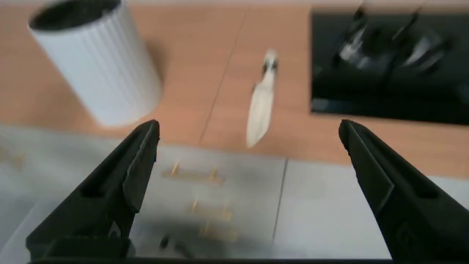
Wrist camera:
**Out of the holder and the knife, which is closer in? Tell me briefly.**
I'd say the holder.

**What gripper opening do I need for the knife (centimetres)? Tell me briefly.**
Around 4.7cm across.

